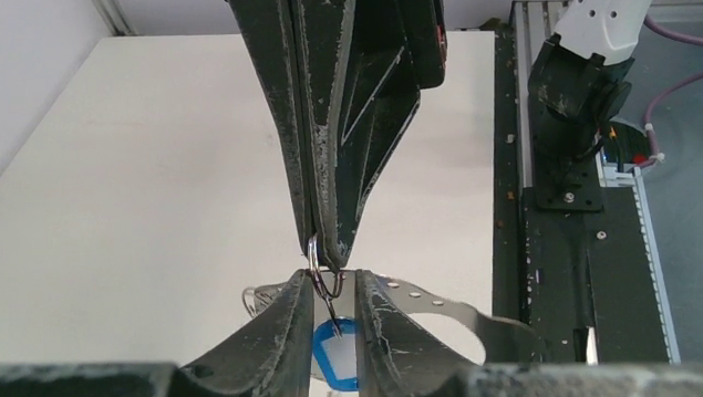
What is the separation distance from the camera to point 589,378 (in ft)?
0.109

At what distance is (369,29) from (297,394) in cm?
12.5

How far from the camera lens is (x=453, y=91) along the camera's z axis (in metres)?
0.681

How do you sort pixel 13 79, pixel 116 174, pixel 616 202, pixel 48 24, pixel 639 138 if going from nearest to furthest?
1. pixel 616 202
2. pixel 639 138
3. pixel 116 174
4. pixel 13 79
5. pixel 48 24

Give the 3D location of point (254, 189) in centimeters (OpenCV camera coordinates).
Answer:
(-12.7, -1.1, 61.7)

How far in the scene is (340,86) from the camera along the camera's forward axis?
0.139 metres

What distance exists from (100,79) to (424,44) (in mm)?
796

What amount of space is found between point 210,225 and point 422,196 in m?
0.264

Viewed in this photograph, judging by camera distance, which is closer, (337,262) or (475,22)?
(337,262)

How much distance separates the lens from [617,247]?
49.9cm

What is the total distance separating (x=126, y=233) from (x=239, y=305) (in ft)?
0.646

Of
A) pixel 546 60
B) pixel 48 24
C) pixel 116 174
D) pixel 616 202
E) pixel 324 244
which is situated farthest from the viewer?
pixel 48 24

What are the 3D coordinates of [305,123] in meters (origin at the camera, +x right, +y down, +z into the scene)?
(-0.014, -0.022, 0.141)

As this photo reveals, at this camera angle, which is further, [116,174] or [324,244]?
[116,174]

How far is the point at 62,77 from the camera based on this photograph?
811 mm

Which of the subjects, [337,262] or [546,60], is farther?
[546,60]

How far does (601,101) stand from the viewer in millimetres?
477

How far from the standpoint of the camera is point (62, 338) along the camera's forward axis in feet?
1.691

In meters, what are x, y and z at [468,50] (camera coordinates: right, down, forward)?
(0.175, -0.222, 0.730)

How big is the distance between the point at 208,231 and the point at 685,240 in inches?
20.84

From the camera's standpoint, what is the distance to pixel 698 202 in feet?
1.706

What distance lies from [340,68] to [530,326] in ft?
1.316

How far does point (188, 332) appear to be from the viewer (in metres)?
0.503
